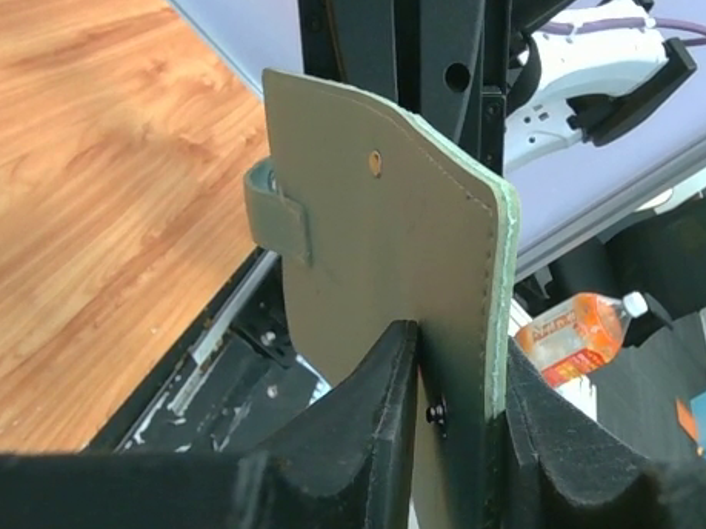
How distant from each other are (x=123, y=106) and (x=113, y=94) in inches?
0.58

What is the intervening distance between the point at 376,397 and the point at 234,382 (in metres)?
0.525

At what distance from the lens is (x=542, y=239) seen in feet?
3.061

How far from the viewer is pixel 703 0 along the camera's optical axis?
70.3 centimetres

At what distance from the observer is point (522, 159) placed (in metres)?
0.573

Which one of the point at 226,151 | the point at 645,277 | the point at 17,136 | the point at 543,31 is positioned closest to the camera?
the point at 543,31

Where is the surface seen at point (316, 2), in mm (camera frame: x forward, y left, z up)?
(215, 11, 84)

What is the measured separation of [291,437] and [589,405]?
1.088 meters

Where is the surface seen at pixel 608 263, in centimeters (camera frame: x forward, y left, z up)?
(273.0, -109.8, 0.2)

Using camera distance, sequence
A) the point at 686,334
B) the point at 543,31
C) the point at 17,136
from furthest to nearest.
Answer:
the point at 686,334 → the point at 17,136 → the point at 543,31

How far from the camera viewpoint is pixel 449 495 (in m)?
0.124

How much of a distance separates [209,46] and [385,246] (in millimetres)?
821

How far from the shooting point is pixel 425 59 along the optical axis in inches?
7.93

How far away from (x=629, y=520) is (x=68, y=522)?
0.097ft

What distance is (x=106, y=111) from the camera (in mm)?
666

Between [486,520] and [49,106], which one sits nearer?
[486,520]

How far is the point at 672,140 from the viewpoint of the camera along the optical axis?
79.7 centimetres

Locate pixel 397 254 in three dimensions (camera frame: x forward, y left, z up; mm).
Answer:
(146, -10, 2)

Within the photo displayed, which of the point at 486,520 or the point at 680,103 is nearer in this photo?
the point at 486,520

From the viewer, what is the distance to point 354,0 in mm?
201

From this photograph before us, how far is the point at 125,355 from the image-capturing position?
54.9cm

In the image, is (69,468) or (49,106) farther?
(49,106)

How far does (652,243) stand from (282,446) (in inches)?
113.81
